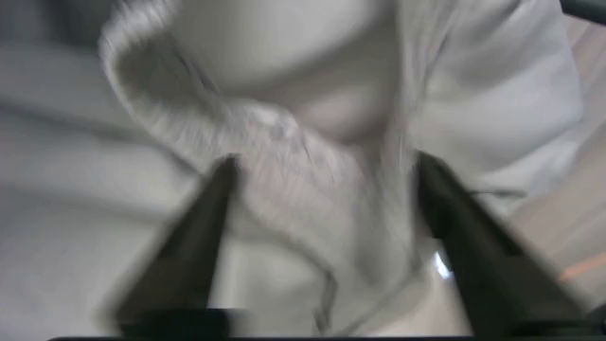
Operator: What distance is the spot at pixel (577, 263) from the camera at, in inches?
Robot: 42.6
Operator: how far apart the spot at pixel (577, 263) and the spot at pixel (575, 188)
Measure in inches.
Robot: 13.2
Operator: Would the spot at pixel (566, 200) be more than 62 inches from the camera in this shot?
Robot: No.
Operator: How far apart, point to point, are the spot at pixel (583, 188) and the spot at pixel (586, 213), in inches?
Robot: 4.0
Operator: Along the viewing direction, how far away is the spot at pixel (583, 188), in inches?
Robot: 36.6
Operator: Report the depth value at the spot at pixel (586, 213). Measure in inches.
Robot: 38.1
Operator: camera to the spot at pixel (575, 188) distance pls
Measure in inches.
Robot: 37.1
